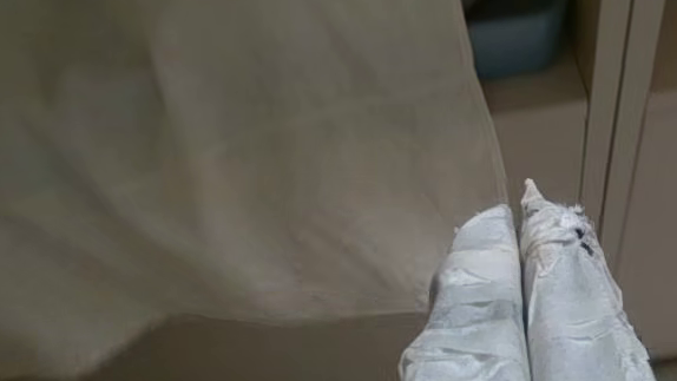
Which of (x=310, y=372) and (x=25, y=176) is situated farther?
(x=310, y=372)

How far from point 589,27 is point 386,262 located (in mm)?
168

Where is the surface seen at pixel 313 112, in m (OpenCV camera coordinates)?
(-0.010, -0.037, 0.377)

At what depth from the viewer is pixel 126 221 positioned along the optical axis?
0.404m

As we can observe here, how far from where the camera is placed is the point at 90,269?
0.423 m

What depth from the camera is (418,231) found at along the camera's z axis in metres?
0.418

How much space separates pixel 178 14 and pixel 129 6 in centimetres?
2.9

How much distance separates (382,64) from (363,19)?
0.074 ft

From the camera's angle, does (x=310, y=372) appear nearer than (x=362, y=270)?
No

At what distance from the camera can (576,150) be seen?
1.295 feet

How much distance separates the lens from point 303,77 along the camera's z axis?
14.54 inches

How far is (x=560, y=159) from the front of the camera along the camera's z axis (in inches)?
15.72

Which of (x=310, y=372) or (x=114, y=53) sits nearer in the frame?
(x=114, y=53)

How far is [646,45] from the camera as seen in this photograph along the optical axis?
0.335m

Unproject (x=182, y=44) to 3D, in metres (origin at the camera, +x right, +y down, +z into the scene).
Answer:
(-0.069, -0.066, 0.370)

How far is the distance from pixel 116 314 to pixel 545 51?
27.7 centimetres

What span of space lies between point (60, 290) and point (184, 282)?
69 millimetres

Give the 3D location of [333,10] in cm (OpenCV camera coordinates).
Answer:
(0.0, -8.0, 35.3)

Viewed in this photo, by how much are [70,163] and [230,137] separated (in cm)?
7.9

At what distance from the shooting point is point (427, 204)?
0.409m

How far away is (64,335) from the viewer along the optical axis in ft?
1.522
